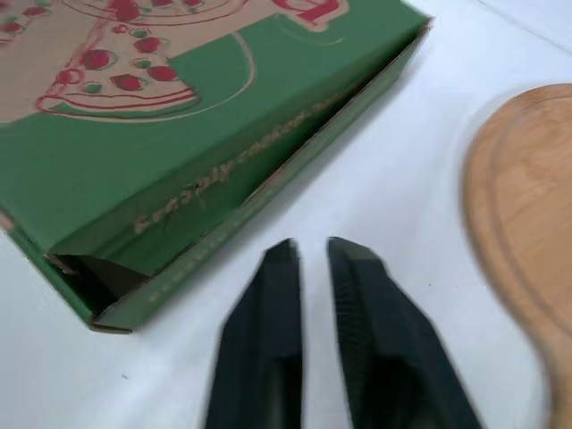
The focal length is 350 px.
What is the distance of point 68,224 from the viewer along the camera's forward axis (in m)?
0.090

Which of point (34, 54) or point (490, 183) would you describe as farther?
point (490, 183)

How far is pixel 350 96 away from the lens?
16.8 centimetres

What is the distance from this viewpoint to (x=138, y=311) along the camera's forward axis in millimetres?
128

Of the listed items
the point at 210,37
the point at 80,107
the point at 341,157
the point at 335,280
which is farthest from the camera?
the point at 341,157

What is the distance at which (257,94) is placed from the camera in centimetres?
13.0

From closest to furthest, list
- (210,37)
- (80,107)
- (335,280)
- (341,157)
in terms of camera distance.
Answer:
(335,280), (80,107), (210,37), (341,157)

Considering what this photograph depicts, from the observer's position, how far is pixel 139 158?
0.346 feet

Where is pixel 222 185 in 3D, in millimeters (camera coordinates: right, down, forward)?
(-24, -12, 130)

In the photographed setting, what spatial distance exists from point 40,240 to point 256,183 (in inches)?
3.18

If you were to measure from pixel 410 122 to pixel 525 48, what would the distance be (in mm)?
98

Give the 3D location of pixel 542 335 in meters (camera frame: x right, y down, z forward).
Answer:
(0.115, 0.053, 0.156)

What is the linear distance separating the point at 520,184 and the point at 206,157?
16.6cm

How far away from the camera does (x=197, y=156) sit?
0.110 metres

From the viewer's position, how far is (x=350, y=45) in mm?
156

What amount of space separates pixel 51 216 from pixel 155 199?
27 millimetres

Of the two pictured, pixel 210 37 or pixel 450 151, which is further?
pixel 450 151

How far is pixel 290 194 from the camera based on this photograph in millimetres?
174

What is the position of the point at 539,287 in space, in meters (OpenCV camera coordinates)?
(0.120, 0.033, 0.165)

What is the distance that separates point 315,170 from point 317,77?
52 mm

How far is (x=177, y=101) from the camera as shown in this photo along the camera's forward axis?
0.399 feet

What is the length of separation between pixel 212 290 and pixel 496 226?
0.144 metres

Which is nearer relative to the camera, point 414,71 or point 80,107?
point 80,107
